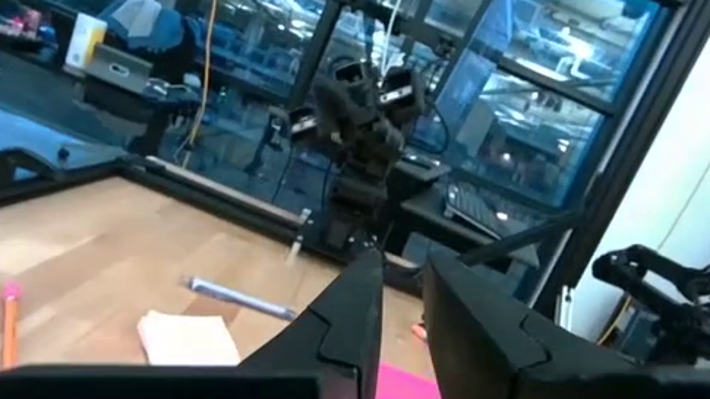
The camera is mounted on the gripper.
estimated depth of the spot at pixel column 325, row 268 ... 0.7 m.
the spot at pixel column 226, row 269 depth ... 0.6 m.
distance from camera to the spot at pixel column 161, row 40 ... 2.7 m.
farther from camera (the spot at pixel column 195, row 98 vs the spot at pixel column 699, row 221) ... The spot at pixel column 699, row 221.
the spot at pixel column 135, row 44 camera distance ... 2.6 m.
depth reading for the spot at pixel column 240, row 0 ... 3.1 m.
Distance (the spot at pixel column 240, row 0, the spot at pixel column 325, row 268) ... 2.9 m.
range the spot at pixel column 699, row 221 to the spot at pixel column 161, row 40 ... 3.5 m.
